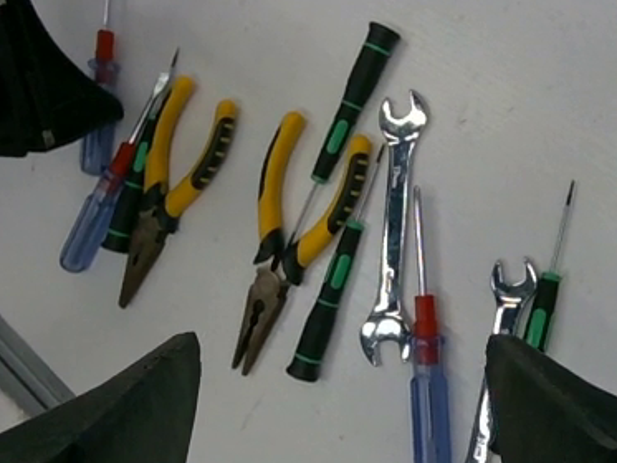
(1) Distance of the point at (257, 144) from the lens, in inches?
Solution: 16.5 in.
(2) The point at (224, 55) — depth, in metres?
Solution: 0.436 m.
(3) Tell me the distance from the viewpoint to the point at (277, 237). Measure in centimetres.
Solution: 39.9 cm.
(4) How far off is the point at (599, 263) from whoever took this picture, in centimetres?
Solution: 32.1 cm.
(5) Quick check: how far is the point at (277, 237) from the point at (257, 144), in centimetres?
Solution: 6.4 cm.
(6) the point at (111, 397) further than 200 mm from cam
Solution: Nope.
